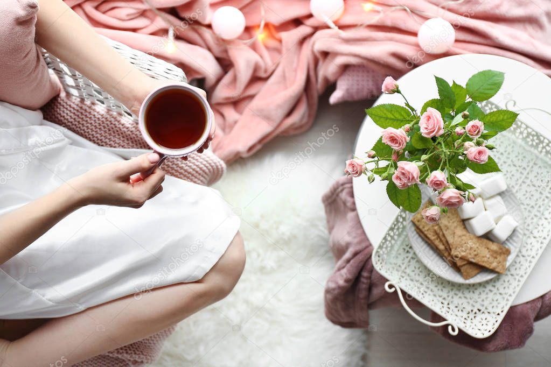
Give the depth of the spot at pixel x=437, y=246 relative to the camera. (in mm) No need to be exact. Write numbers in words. one thousand one hundred eighty-two millimetres
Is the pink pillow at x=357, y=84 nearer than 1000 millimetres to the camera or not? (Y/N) N
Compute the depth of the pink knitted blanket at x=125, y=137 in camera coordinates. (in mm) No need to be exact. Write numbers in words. one thousand two hundred one millimetres
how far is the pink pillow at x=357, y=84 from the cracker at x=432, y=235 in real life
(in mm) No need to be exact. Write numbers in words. three hundred fifty-five millimetres
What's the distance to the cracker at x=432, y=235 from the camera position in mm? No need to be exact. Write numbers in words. one thousand one hundred seventy-seven millimetres
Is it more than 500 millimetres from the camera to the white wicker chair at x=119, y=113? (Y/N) Y
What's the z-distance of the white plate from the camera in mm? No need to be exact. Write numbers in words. one thousand one hundred eighty-eight millimetres
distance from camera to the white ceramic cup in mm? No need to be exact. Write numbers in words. nine hundred ninety millimetres
